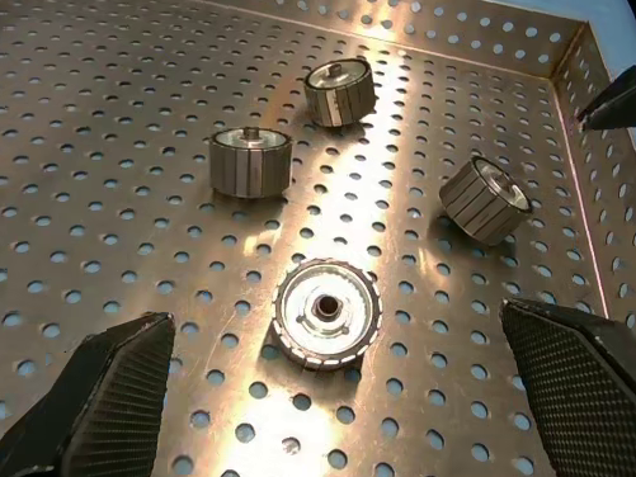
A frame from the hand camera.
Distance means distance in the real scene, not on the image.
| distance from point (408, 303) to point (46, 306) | 13.7 centimetres |
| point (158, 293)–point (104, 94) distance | 13.8 centimetres |
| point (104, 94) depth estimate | 26.5 centimetres |
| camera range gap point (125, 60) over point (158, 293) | 10.3 centimetres |
